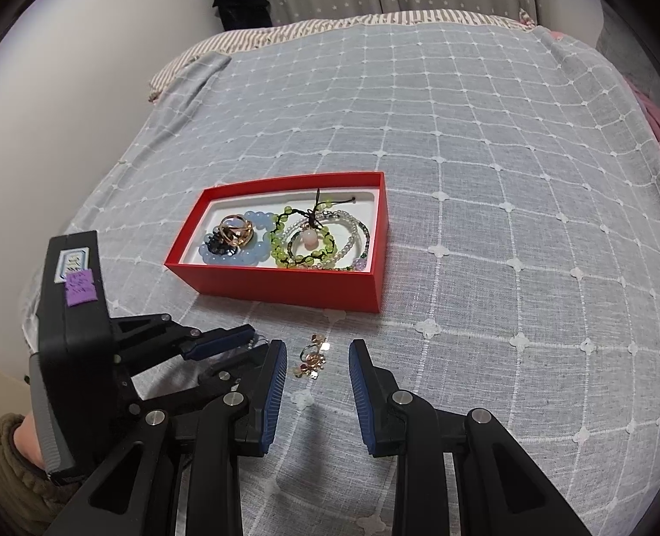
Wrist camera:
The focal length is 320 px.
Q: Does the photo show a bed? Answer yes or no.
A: Yes
